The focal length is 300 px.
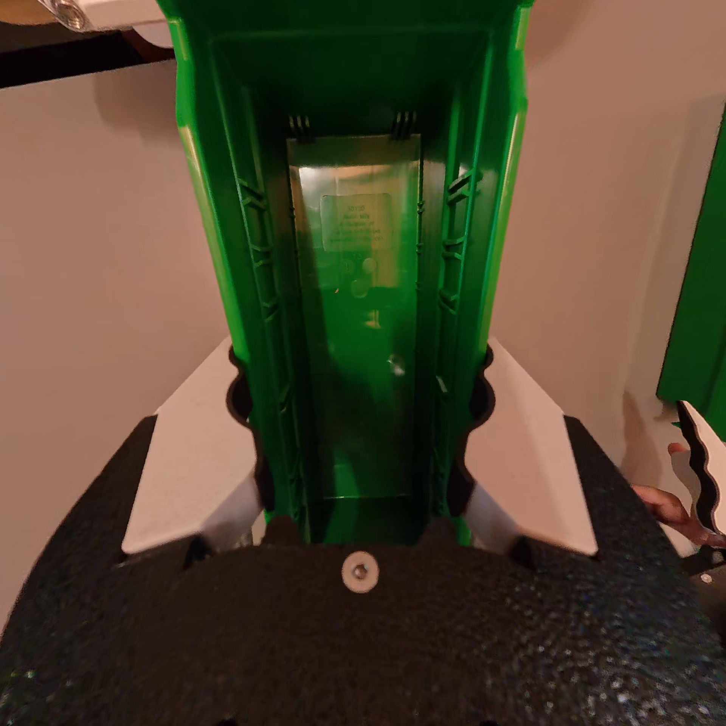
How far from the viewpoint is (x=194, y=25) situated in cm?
9.1

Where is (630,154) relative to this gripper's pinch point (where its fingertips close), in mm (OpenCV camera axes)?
(225, -162, 104)

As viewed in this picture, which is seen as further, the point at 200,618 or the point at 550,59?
the point at 550,59

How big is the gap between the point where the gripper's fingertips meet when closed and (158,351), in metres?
0.236

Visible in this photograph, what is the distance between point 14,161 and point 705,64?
0.555m

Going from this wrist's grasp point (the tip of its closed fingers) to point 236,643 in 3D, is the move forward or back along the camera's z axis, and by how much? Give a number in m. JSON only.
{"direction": "back", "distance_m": 0.110}

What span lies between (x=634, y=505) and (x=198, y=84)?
0.158 m

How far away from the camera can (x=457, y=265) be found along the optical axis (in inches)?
4.93

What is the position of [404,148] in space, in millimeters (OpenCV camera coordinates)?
(21, -111, 157)

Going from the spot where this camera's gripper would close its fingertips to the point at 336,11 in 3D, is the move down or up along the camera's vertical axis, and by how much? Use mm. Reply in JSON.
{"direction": "up", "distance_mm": 94}

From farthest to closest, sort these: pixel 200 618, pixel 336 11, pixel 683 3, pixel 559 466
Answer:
1. pixel 683 3
2. pixel 336 11
3. pixel 559 466
4. pixel 200 618

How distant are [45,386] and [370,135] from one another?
1.195ft

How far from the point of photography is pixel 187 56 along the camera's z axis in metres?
0.089

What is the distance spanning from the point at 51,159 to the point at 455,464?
0.371 metres

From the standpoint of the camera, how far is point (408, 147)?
157mm

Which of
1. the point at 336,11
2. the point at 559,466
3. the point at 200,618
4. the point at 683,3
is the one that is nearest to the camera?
the point at 200,618

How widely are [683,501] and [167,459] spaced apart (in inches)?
20.46

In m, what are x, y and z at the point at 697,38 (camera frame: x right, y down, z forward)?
(0.260, -0.253, 0.237)

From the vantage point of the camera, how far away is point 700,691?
0.042m

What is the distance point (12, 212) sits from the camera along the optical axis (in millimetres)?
252

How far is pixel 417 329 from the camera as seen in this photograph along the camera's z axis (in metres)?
0.179

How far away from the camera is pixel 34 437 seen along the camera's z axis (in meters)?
0.306

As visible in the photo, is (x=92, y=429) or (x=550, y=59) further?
(x=92, y=429)

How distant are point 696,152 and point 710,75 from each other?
0.054 metres

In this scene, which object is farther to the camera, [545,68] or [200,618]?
[545,68]

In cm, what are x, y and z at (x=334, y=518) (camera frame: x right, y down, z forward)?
(-2.0, 10.9, 21.4)

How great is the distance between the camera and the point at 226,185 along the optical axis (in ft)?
0.338
